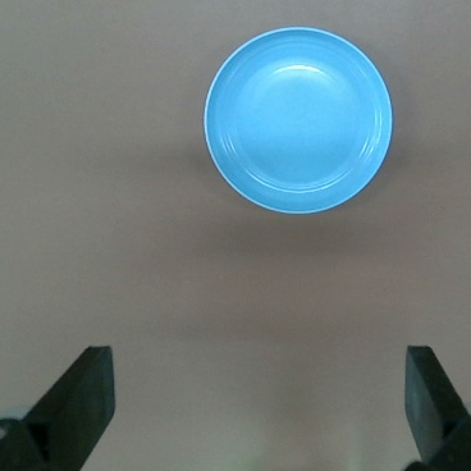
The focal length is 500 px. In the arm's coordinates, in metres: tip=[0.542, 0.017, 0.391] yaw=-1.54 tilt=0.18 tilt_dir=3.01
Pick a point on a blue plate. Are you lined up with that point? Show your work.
Blue plate: at (297, 105)
Spot straight below the gripper: (292, 131)
Gap right in the picture ≈ 0.006 m
Gap up in the picture ≈ 0.029 m
Picture right, in the arm's axes = (cos(yaw), sin(yaw)) = (cos(-1.54), sin(-1.54)) = (0.031, -1.000)
Picture up, in the arm's axes = (-sin(yaw), cos(yaw)) = (1.000, 0.031)
Move = gap right × picture right + gap up × picture up = 0.006 × (0.031, -1.000) + 0.029 × (1.000, 0.031) = (0.029, -0.005) m
Target = tip + move = (0.542, 0.017) + (0.029, -0.005) = (0.571, 0.012) m
Distance to move = √(0.029² + (-0.005)²) = 0.029 m
Lined up (within 0.02 m)? 0.029 ≥ 0.02, so no
